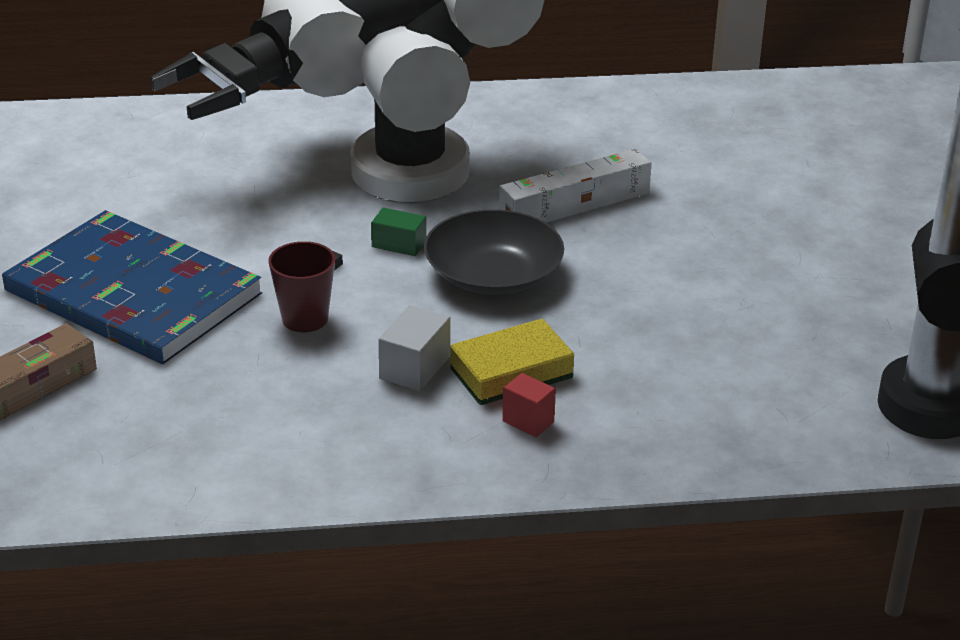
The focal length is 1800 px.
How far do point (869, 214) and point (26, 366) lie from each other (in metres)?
0.982

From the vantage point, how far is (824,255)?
6.729 feet

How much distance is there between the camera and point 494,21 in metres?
2.037

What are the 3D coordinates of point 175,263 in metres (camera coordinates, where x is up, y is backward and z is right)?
(0.062, -1.982, -0.335)

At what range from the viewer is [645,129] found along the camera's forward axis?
2.280 m

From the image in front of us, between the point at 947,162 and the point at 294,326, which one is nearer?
the point at 947,162

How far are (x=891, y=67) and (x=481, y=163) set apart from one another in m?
0.612

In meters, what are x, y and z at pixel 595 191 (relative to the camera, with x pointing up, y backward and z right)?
(0.150, -2.109, 0.135)

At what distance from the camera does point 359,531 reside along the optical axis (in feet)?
5.507

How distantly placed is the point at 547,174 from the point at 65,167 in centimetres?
58.8

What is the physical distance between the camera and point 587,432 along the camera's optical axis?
178.7cm

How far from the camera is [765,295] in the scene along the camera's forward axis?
198.5 centimetres

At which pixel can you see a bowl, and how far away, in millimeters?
(494, 251), 2042 millimeters

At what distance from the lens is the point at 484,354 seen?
183.7 centimetres

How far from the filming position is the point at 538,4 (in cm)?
204.4

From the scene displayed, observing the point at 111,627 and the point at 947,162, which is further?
the point at 111,627

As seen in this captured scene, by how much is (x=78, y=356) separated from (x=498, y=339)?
0.429 m
